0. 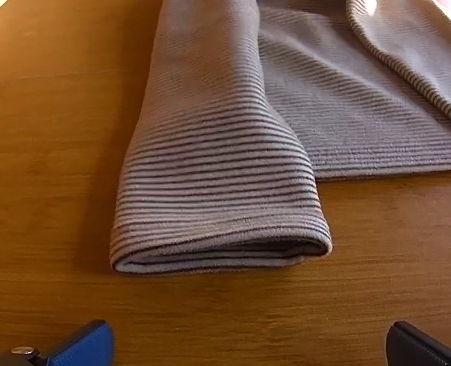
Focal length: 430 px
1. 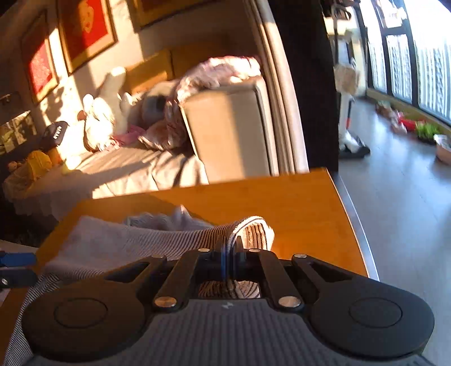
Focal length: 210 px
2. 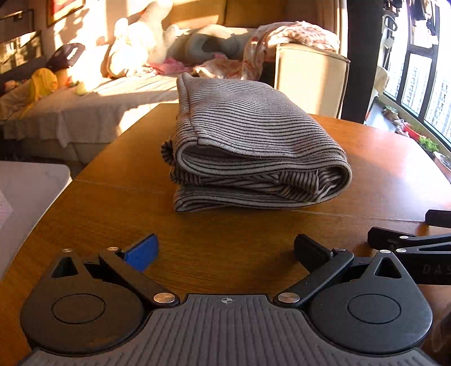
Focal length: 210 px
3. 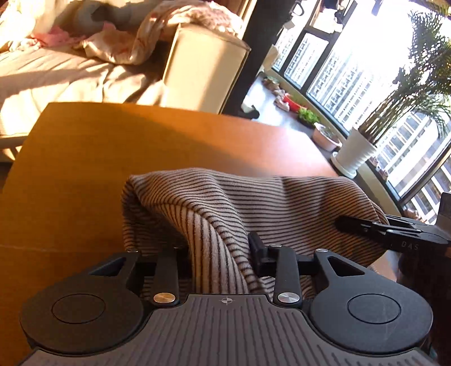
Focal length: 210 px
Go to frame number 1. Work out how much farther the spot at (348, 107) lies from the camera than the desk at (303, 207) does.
by 93.3 cm

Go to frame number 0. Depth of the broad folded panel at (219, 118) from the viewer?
20.8 cm.

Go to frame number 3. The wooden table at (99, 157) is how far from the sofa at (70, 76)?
Somewhere around 51.6 cm.

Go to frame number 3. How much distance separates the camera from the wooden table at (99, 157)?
Looks like 22.6 cm.

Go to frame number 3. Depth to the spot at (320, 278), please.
Somewhere near 7.5 cm.

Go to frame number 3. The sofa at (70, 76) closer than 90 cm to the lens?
Yes

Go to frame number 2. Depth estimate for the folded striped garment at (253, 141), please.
16.4 cm from the camera.

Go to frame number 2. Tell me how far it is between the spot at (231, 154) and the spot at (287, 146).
Around 5.5 cm, point to point.

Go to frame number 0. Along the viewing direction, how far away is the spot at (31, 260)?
I'd estimate 18.1 cm.

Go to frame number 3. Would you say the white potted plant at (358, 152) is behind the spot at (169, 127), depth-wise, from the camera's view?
Yes

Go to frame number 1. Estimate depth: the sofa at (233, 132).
About 60.8 cm from the camera.

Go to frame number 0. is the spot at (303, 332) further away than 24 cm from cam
No

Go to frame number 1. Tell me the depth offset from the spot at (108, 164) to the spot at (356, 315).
-87.7 cm, approximately.

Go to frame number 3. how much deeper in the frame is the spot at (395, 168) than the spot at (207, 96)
I'd say 87.9 cm.

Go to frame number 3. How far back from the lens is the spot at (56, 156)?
About 20.0 cm.

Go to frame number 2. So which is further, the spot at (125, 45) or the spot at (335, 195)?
The farther one is the spot at (125, 45).

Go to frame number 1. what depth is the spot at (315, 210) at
Approximately 25.1 cm.

